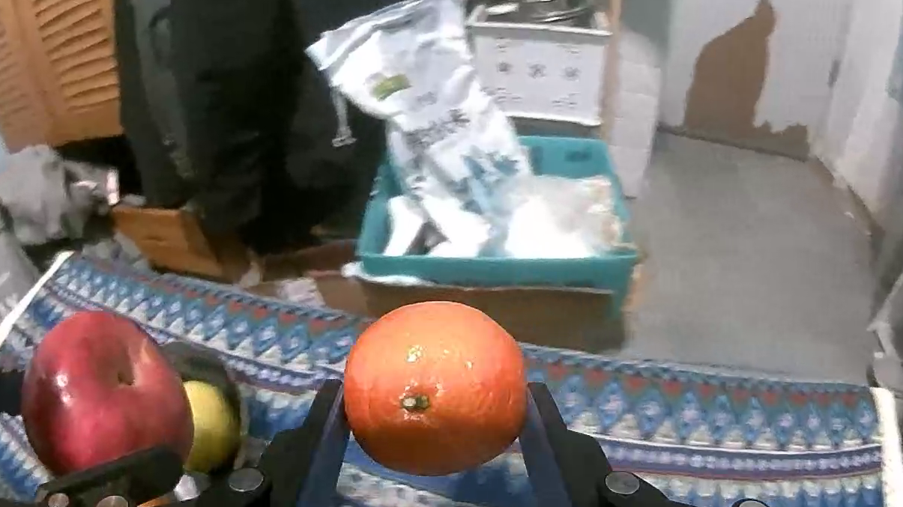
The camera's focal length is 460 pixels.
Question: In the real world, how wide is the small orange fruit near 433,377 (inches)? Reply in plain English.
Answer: The small orange fruit near 433,377 measures 1.6 in across.

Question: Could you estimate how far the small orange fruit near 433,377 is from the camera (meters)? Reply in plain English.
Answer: The depth of the small orange fruit near 433,377 is 0.094 m.

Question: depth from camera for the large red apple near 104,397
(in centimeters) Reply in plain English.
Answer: From the viewpoint of this photo, the large red apple near 104,397 is 12.3 cm away.

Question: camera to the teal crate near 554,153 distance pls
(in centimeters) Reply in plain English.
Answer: From where the picture was taken, the teal crate near 554,153 is about 70.8 cm away.

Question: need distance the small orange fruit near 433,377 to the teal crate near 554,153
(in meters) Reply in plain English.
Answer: The Euclidean distance from the small orange fruit near 433,377 to the teal crate near 554,153 measures 0.681 m.

